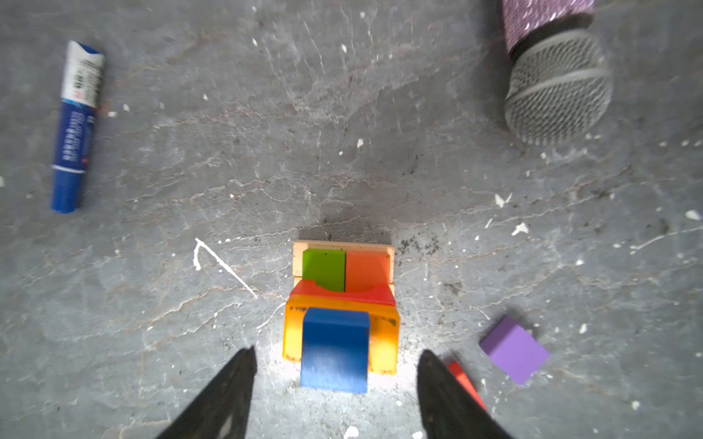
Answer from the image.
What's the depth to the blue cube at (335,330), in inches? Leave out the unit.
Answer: 4.3
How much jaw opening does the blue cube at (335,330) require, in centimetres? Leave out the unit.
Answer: 2.9
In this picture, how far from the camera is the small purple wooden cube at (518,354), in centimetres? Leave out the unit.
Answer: 16.9
